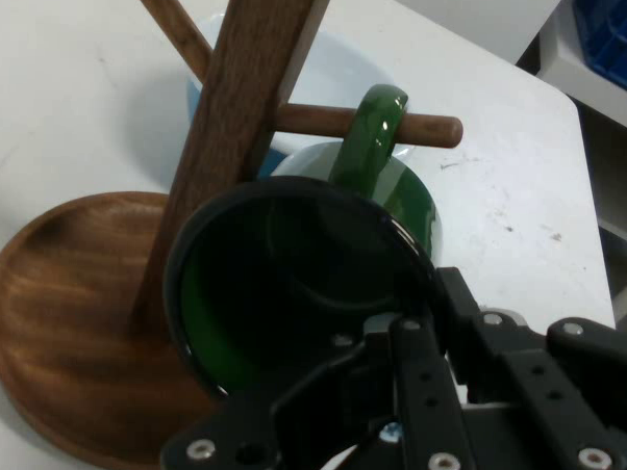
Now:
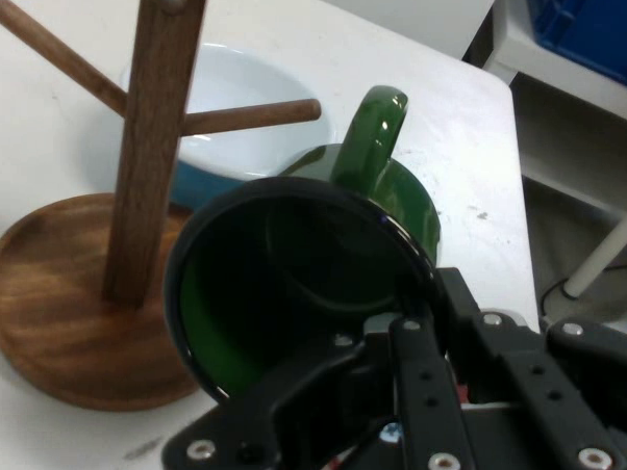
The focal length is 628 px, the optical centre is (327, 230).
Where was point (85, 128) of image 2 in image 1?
[135, 97]
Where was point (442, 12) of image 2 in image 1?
[492, 25]
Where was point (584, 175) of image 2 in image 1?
[619, 208]
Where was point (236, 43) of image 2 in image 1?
hidden
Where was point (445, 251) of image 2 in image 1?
[520, 272]
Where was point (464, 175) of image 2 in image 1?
[534, 190]
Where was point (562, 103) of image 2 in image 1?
[598, 133]
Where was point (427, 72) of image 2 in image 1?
[491, 79]
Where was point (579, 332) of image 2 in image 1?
on the gripper
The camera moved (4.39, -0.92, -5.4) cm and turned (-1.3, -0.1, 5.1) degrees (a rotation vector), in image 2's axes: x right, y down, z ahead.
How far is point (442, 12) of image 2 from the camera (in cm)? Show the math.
Match in image 1: (492, 25)
Lens distortion: small
With the camera's turn undone = (492, 25) rotated by (1.3, 0.1, -5.1) degrees = (475, -5)
Shift in x = 475 - 442 = 33 px
Pixels from centre = 475 - 327 = 148 px
Depth = (focal length * move right - pixels from centre * move ahead) / shift = (628 * 4.39 - 148 * (-5.4)) / 33 = (2756.92 - (-799.2)) / 33 = 3556.12 / 33 = 107.8 cm
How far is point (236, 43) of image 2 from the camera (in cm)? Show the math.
Match in image 1: hidden, so can't triangulate
Depth by eye ~ 61.4 cm
